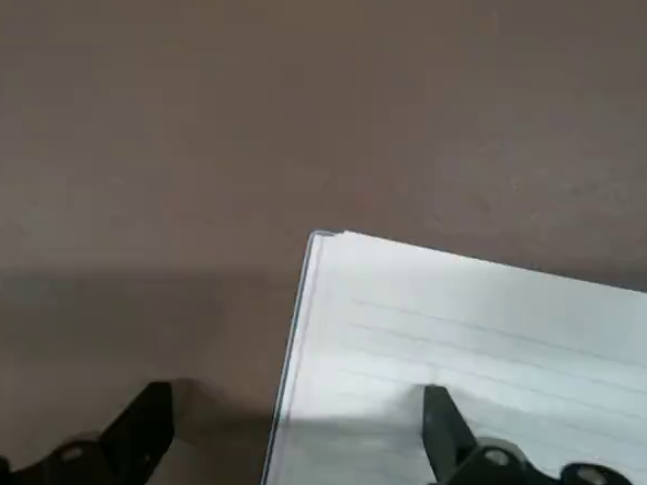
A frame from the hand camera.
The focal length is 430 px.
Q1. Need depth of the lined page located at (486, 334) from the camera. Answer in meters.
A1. 0.141 meters

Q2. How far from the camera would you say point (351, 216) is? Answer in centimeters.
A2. 14.9 centimeters

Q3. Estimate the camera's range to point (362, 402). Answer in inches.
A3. 5.7 inches

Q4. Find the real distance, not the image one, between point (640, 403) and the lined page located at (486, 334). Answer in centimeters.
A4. 5.5 centimeters

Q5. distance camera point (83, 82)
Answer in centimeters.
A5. 15.4 centimeters

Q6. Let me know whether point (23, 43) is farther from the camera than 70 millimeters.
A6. yep

